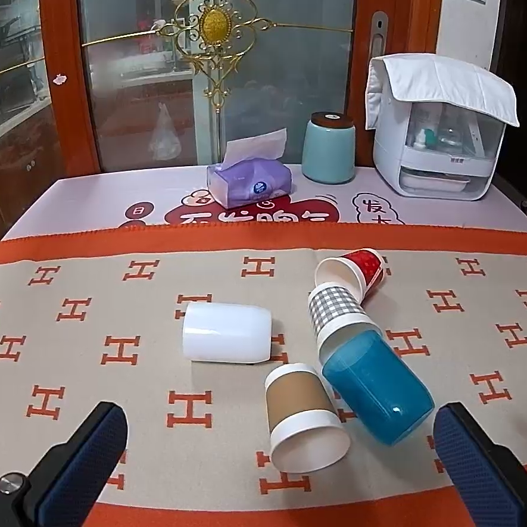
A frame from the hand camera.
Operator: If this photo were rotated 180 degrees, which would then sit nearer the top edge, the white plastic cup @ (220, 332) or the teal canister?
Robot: The white plastic cup
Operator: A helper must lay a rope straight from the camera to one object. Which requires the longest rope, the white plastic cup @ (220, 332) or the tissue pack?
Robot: The tissue pack
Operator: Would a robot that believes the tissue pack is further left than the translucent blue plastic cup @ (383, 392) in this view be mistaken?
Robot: No
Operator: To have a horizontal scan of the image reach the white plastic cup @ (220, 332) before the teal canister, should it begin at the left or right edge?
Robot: Left
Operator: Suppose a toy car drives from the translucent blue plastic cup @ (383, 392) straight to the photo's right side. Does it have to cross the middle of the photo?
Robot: No
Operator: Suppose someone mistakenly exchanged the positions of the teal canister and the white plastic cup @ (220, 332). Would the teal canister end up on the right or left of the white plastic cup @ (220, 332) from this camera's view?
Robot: Left
